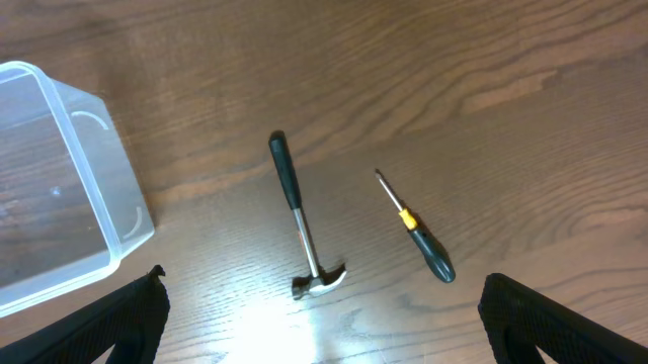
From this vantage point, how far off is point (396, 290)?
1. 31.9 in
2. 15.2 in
2
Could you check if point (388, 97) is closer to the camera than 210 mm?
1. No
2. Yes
1
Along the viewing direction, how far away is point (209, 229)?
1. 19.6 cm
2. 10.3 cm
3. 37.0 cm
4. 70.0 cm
3
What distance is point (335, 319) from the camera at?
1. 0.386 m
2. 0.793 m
1
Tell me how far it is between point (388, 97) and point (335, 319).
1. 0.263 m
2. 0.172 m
1
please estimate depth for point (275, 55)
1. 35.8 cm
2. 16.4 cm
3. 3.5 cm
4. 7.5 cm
1
